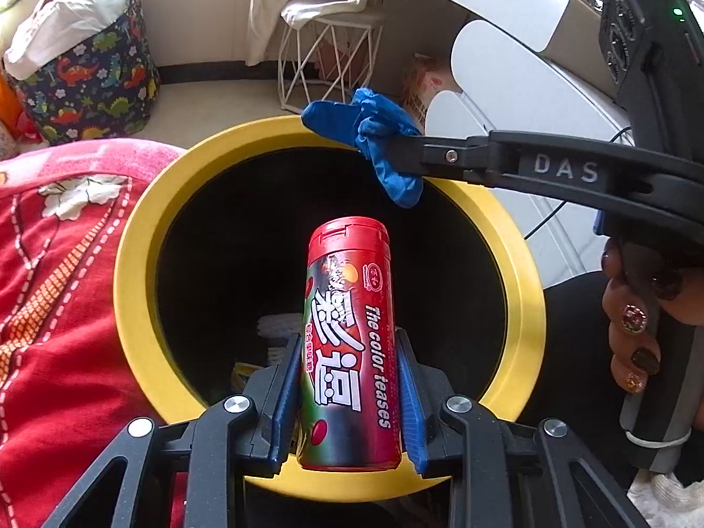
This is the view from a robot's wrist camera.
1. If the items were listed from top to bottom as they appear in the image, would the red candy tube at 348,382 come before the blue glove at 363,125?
no
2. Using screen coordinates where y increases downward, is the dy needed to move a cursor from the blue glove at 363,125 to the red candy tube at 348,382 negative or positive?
positive
